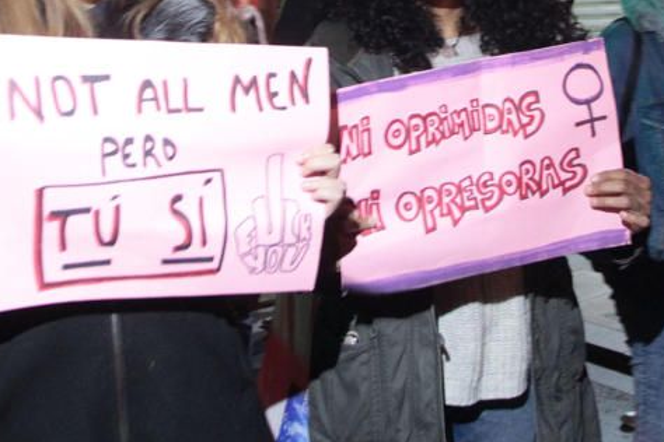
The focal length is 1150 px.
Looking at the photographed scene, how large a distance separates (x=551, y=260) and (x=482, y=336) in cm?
27

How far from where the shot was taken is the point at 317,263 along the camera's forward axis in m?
2.12

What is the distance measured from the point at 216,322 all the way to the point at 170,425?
201mm

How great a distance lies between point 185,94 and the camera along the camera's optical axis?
6.36 feet

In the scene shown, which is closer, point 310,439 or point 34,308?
point 34,308

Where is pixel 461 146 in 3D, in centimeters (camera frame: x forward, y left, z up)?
(245, -27, 16)

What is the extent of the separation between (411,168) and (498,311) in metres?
0.46

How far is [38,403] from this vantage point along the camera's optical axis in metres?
1.86

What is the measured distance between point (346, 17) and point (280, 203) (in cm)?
75

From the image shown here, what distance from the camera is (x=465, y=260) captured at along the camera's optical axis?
2.45 meters

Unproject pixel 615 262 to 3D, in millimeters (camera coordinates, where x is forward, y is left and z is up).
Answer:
(2938, -703, -99)

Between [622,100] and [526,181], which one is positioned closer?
[526,181]

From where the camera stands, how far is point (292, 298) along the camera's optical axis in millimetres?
2604

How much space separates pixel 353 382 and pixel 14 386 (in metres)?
0.81

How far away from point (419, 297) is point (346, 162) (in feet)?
1.16

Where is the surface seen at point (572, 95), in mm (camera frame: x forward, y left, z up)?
(2583, -532, 280)

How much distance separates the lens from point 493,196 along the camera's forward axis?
8.18ft

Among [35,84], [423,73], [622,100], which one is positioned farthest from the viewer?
[622,100]

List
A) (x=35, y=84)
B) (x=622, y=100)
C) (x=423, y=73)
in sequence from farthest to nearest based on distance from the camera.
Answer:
1. (x=622, y=100)
2. (x=423, y=73)
3. (x=35, y=84)

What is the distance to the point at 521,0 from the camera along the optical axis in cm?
275

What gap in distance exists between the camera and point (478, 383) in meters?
2.62

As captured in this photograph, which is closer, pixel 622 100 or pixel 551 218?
pixel 551 218

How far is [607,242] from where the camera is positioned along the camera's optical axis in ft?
8.62
